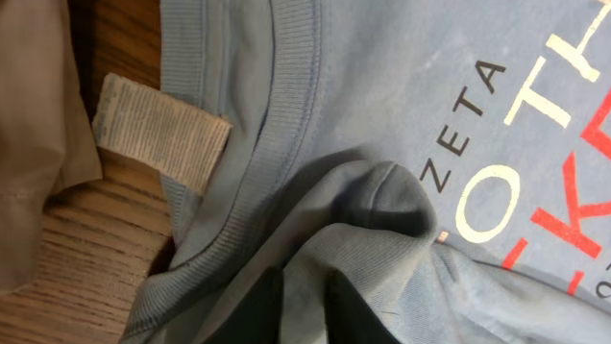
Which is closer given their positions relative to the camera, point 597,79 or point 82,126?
point 82,126

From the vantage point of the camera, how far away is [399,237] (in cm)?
9.7

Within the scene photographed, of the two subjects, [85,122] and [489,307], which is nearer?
[85,122]

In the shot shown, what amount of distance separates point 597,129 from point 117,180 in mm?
218

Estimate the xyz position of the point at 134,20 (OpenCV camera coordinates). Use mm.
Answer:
(-59, -52, 106)

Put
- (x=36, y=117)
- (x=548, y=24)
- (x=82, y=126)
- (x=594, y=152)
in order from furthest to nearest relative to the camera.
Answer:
(x=594, y=152) → (x=548, y=24) → (x=82, y=126) → (x=36, y=117)

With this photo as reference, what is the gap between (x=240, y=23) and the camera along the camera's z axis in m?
0.11

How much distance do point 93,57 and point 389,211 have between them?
11.5 cm

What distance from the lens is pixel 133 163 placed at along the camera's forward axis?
118 millimetres

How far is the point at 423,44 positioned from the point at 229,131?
0.278ft

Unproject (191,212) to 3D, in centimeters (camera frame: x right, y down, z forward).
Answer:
(-4.2, 1.5, 11.5)

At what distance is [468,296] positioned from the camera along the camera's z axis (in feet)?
0.49

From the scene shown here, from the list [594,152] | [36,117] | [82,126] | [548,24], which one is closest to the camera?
[36,117]

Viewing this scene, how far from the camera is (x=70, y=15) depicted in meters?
0.10

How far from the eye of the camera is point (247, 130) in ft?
0.39

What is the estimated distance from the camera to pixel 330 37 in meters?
0.12

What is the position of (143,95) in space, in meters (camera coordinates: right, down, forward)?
(-0.058, -0.028, 0.112)

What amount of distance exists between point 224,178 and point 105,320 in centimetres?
8.4

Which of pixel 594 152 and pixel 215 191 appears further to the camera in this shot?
pixel 594 152

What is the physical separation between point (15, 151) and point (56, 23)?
0.117ft

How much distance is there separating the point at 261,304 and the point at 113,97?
0.09 meters

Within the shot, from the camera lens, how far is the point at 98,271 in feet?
0.41

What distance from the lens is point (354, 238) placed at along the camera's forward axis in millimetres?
100
